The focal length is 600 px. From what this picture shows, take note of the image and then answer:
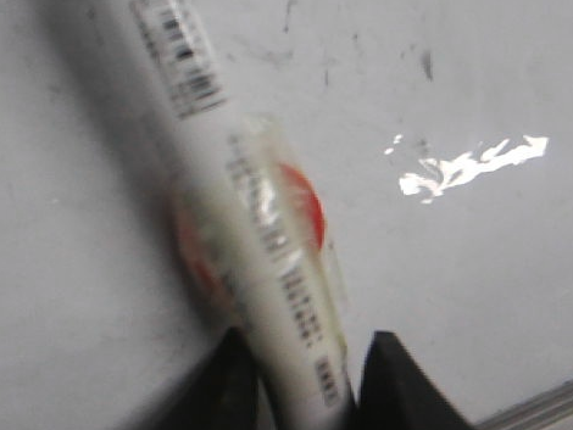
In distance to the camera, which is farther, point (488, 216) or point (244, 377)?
point (488, 216)

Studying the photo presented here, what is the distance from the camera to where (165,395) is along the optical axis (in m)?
0.125

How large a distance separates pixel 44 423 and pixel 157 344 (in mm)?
24

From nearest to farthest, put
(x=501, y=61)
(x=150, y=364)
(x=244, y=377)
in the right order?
1. (x=244, y=377)
2. (x=150, y=364)
3. (x=501, y=61)

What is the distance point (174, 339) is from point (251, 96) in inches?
2.07

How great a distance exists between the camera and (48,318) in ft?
0.376

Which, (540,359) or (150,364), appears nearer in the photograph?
(150,364)

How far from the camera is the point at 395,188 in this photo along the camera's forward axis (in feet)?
0.467

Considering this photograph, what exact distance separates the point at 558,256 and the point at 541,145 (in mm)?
32

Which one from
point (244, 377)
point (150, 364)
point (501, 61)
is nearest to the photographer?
point (244, 377)

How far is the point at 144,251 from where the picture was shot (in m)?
0.120

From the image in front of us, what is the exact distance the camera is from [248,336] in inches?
4.14

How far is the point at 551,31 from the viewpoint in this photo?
157 mm

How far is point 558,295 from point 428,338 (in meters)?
0.044

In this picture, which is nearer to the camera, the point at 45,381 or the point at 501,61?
the point at 45,381

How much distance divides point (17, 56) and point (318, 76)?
59 mm

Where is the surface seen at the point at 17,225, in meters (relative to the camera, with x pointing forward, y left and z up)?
(0.111, 0.048, -0.002)

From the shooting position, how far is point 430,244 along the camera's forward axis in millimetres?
148

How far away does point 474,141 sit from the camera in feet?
0.493

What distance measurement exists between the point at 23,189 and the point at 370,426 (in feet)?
0.246

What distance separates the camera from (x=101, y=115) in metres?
0.115

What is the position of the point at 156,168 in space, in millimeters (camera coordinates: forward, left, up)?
(120, 26, 9)

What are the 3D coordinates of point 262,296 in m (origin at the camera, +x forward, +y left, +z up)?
(0.100, 0.004, -0.014)
